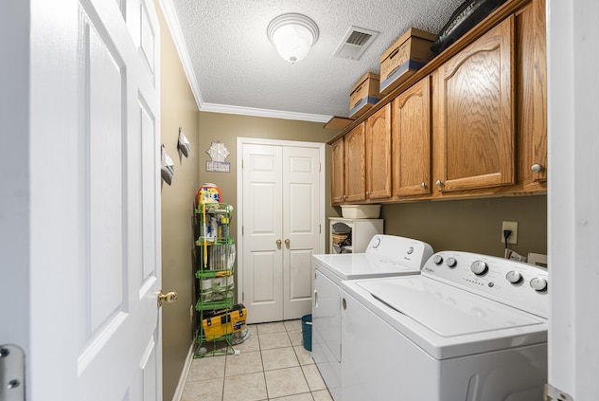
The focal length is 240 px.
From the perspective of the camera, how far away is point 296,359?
2.12 m

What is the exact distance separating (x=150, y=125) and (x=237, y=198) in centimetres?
185

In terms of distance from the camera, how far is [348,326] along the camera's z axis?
135 cm

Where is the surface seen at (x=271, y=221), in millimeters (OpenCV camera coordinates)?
(-341, 250, 2888)

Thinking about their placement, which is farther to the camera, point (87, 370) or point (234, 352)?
point (234, 352)

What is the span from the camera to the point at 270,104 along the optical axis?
2700 mm

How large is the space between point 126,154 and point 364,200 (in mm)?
1804

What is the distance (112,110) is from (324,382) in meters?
2.14

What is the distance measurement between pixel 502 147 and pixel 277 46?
4.56 feet

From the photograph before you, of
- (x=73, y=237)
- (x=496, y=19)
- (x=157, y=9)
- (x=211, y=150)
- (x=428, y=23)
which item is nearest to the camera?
(x=73, y=237)

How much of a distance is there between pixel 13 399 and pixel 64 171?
31 cm

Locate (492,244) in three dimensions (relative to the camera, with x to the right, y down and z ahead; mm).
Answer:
(1148, 258, 1428)

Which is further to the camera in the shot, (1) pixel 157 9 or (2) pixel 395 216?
(2) pixel 395 216

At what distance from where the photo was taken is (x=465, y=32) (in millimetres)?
1241

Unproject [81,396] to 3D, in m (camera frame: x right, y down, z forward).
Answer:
(-0.39, 0.35, 0.43)

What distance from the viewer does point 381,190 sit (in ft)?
6.06

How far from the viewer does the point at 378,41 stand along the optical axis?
1.66m

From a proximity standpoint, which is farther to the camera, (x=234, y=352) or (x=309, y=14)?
(x=234, y=352)

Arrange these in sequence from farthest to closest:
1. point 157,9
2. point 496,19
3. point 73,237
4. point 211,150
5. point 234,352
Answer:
point 211,150
point 234,352
point 157,9
point 496,19
point 73,237

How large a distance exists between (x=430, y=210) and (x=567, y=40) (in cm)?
169

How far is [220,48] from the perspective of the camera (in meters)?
1.74

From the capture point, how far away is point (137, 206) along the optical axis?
76 cm

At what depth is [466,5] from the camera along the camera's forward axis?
1.21m
